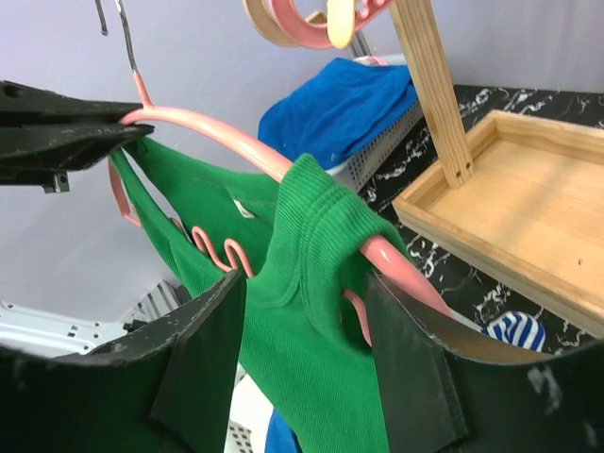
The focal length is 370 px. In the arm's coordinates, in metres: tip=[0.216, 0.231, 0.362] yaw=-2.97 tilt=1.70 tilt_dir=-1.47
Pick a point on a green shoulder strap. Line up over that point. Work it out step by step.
Green shoulder strap: at (316, 226)
Where the gripper would land: below the picture
Error right in the picture: about 0.011 m
Error up in the picture: about 0.017 m
Picture right, in the arm's axes = (cos(yaw), sin(yaw)) = (cos(-2.97), sin(-2.97)) = (-0.985, -0.171)
Picture up, in the arm's axes = (-sin(yaw), cos(yaw)) = (0.171, -0.985)
Move = error right * picture right + error up * picture up = 0.011 * (-0.985, -0.171) + 0.017 * (0.171, -0.985) = (-0.008, -0.019) m
New position = tip + move = (0.216, 0.231) + (-0.008, -0.019) = (0.208, 0.212) m
Length of the move = sqrt((-0.008)^2 + (-0.019)^2) = 0.021 m
Lined up to begin with (within 0.02 m)? 0.021 >= 0.02, so no
